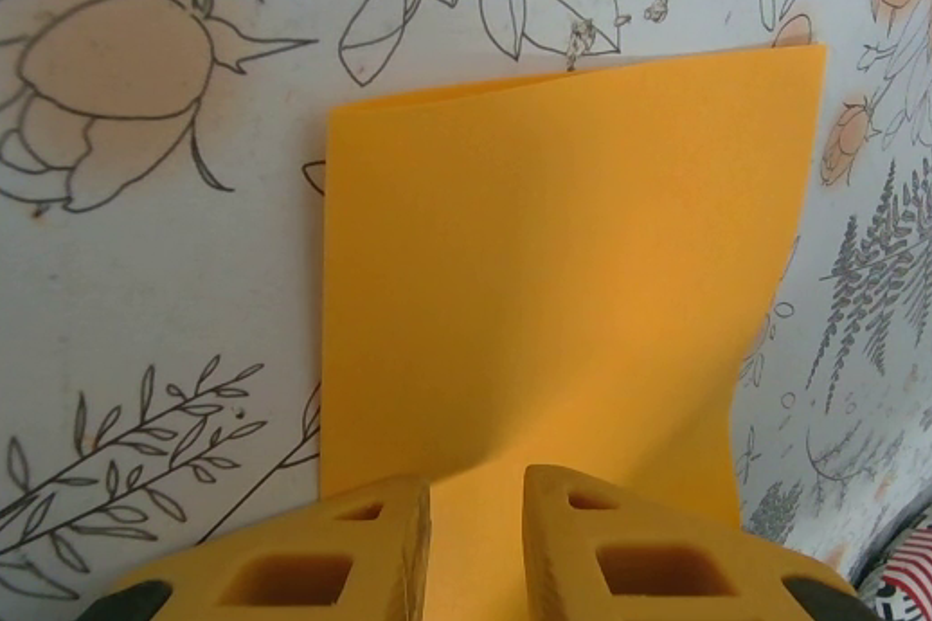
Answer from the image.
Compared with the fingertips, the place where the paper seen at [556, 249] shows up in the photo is higher.
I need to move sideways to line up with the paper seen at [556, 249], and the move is 0.011 m right.
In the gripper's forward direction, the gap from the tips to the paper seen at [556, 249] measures 0.012 m.
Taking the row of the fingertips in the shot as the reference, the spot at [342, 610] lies below it.
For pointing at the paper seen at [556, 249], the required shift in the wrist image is up.
